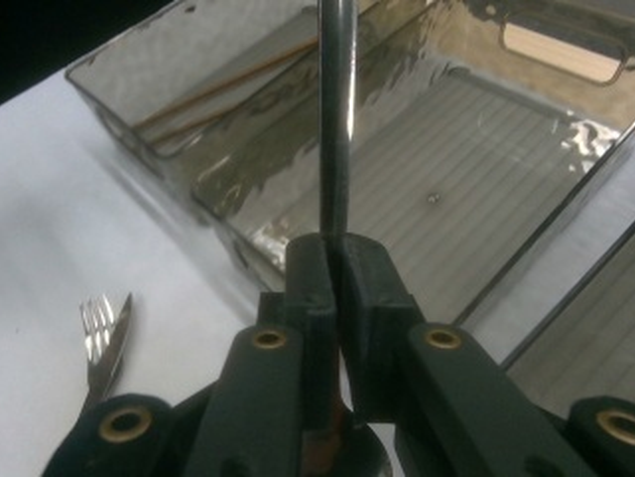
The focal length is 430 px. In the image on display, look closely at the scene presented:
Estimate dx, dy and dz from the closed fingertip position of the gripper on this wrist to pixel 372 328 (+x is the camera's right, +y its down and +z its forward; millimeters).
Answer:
(7, 9, -39)

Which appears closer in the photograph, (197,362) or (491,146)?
(197,362)

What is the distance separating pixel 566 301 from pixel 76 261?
33.2 centimetres

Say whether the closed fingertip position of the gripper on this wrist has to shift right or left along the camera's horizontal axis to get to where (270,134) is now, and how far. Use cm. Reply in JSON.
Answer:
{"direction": "left", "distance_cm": 3.1}

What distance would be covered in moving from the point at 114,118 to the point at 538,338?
0.971 ft

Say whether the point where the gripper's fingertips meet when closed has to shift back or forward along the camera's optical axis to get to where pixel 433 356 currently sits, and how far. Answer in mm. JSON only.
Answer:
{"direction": "back", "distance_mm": 48}

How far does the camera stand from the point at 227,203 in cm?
26.3

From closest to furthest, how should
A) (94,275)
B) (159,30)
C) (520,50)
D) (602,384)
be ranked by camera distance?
(602,384)
(94,275)
(520,50)
(159,30)

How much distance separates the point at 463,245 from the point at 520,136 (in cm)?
10.7

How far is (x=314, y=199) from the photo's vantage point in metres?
0.32

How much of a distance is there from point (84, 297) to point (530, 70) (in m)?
0.37

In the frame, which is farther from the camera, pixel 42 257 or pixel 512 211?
pixel 42 257

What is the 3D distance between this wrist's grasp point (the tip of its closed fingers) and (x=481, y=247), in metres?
0.20

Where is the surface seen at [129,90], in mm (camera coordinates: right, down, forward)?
(-164, -129, 366)

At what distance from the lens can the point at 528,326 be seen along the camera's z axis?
25.2 cm

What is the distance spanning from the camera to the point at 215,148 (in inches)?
10.71

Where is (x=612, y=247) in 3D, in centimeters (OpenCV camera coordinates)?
(17.5, 0.5, 26.5)

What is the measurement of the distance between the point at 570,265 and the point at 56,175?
0.41 metres

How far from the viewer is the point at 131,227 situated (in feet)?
1.07

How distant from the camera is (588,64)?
0.995ft

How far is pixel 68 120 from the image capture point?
1.345 feet

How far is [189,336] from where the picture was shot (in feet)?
0.89

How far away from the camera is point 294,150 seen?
0.28 meters

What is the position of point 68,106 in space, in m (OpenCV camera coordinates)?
(-0.253, -0.134, 0.422)

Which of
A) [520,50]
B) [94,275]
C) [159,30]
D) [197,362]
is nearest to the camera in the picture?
[197,362]

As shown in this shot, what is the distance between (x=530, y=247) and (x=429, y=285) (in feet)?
0.28

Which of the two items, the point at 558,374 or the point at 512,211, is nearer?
the point at 558,374
